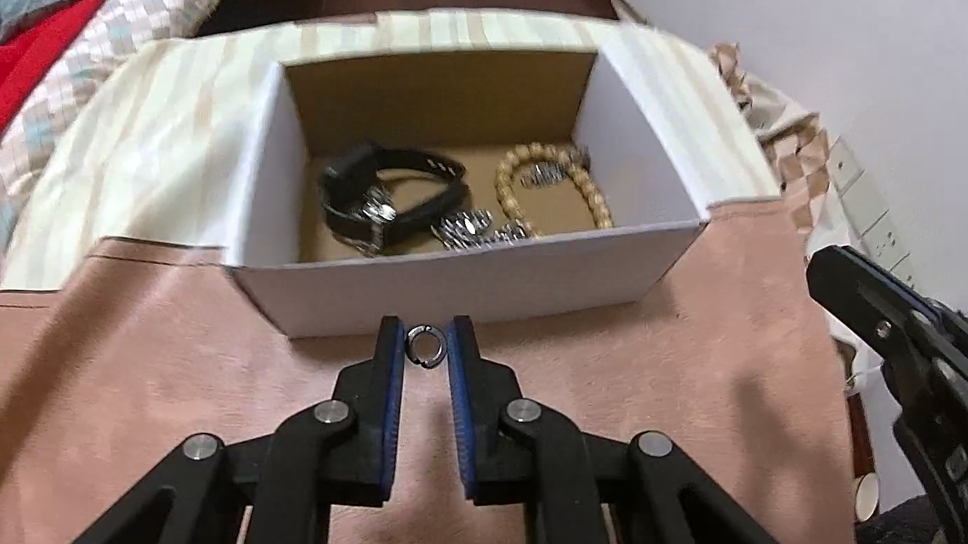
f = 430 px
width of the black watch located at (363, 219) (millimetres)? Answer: 52 millimetres
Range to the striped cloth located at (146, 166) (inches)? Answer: 9.8 inches
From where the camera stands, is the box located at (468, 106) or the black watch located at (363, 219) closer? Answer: the black watch
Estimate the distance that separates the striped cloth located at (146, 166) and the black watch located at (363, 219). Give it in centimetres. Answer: 17.4 centimetres
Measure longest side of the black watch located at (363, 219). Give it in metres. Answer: 0.074 metres
